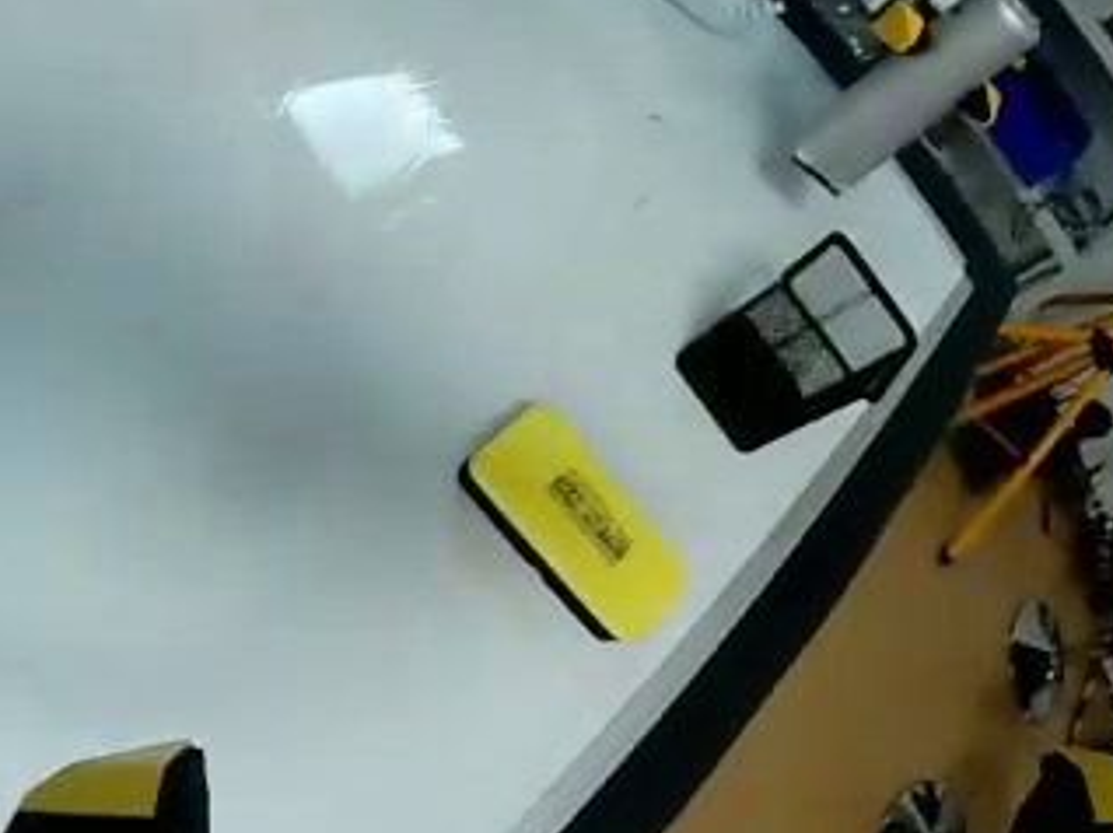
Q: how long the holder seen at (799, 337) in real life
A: That's around 123 mm.
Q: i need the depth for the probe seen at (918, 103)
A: 395 mm.
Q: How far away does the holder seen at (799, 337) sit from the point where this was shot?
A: Approximately 359 mm.
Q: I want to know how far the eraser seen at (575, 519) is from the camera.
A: 324 mm from the camera.
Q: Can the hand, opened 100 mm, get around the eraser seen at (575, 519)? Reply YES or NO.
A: YES
